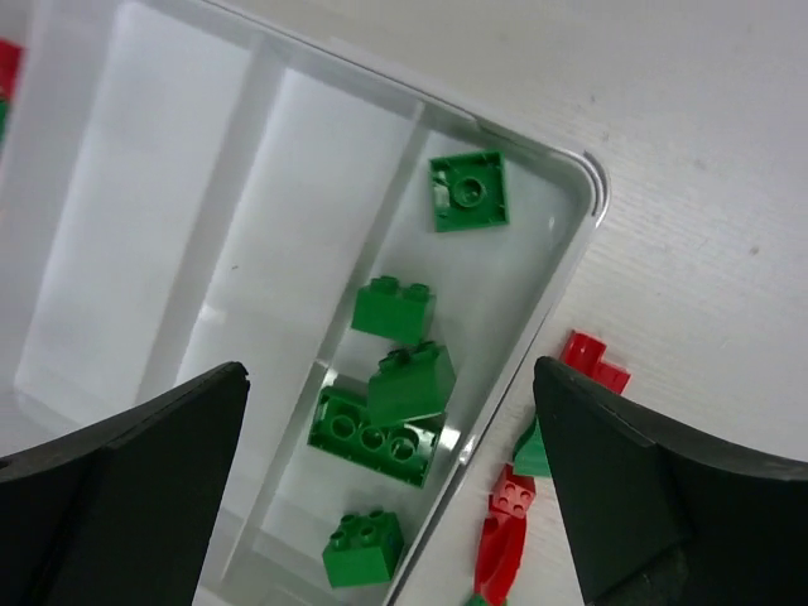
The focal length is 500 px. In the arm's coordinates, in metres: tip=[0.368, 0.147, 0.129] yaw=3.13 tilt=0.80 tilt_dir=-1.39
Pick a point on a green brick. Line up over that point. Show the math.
Green brick: pixel (394, 312)
Going straight down, the gripper lands at: (426, 334)
Offset right in the picture: about -0.014 m
Offset up in the picture: about 0.010 m
Picture right, in the arm's axes = (cos(yaw), sin(yaw)) = (cos(3.13), sin(3.13)) = (-1.000, 0.012)
Picture up, in the arm's axes = (-sin(yaw), cos(yaw)) = (-0.012, -1.000)
Move = offset right * picture right + offset up * picture up = -0.014 * (-1.000, 0.012) + 0.010 * (-0.012, -1.000) = (0.014, -0.010) m
Goal = tip + move = (0.368, 0.147) + (0.014, -0.010) = (0.382, 0.137) m
Length of the move = sqrt(0.014^2 + (-0.010)^2) = 0.017 m
Already lined up (within 0.02 m)? 0.017 < 0.02, so yes
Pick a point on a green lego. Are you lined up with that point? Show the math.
Green lego: pixel (470, 198)
Going straight down, the gripper lands at: (426, 334)
Offset right in the picture: about 0.018 m
Offset up in the picture: about 0.058 m
Picture right, in the arm's axes = (cos(yaw), sin(yaw)) = (cos(3.13), sin(3.13)) = (-1.000, 0.012)
Picture up, in the arm's axes = (-sin(yaw), cos(yaw)) = (-0.012, -1.000)
Move = offset right * picture right + offset up * picture up = 0.018 * (-1.000, 0.012) + 0.058 * (-0.012, -1.000) = (-0.019, -0.058) m
Goal = tip + move = (0.368, 0.147) + (-0.019, -0.058) = (0.349, 0.089) m
Length of the move = sqrt((-0.019)^2 + (-0.058)^2) = 0.061 m
Lined up (within 0.02 m)? 0.061 >= 0.02, so no
